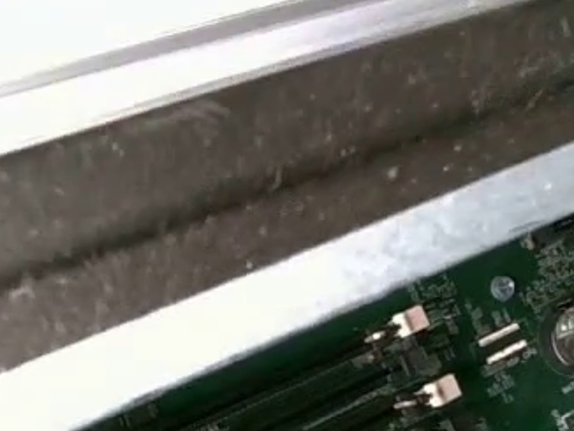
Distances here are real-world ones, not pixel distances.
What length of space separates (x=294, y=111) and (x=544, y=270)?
7.52 inches

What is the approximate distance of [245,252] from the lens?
0.050 meters

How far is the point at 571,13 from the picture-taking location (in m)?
0.059

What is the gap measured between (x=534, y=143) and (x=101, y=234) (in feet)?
0.115

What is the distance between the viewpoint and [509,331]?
213 millimetres

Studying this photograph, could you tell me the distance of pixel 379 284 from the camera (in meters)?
0.051

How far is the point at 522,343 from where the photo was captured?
0.212 metres

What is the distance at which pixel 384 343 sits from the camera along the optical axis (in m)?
0.198

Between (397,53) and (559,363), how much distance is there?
18.1 cm

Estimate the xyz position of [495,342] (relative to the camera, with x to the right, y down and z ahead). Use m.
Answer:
(0.065, 0.039, 0.211)

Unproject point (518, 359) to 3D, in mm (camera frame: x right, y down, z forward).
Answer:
(72, 45, 210)

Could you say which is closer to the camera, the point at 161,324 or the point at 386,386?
the point at 161,324

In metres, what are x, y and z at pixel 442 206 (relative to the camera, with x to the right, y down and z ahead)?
(0.012, -0.001, 0.054)

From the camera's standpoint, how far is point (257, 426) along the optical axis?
18.8 cm

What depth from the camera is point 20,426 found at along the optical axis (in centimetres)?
4.4

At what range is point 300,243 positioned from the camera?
51 mm

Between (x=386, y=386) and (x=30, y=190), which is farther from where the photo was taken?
(x=386, y=386)

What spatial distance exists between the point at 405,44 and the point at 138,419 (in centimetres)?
15.2
